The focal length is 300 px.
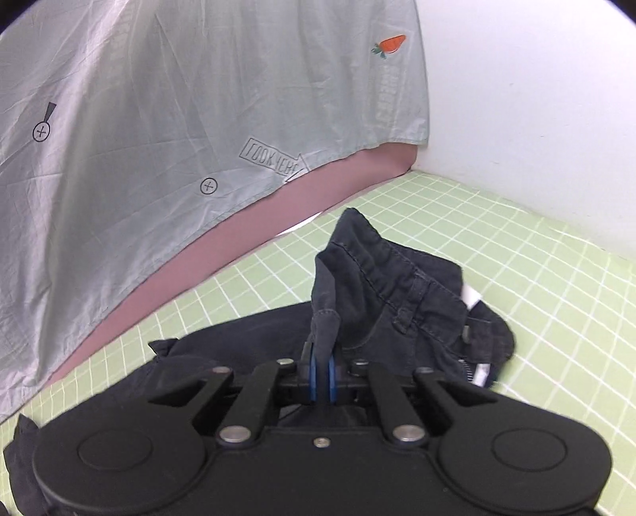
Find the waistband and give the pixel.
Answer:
(397, 273)

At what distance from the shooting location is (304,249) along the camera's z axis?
1.508 ft

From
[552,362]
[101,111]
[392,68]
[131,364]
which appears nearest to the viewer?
[552,362]

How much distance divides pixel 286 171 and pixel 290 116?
0.323 feet

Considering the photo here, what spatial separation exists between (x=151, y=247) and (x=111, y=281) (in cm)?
8.8

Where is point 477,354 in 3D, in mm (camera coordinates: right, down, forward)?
(136, 71, 228)

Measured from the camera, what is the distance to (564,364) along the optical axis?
0.712 feet

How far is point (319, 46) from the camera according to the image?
385mm

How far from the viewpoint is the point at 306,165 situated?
0.505m

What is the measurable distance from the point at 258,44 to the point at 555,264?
536mm

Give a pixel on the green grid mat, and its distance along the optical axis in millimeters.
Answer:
(516, 246), 362 millimeters

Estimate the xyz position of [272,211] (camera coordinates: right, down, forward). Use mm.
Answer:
(-87, -108, 495)

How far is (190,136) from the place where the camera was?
1.214 feet

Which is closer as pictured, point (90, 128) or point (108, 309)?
point (90, 128)

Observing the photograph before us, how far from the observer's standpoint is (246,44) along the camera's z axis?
0.327 metres

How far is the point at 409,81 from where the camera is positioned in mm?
456

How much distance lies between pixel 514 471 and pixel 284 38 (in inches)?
20.55

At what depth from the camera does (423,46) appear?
15.75 inches

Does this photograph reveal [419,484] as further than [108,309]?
No
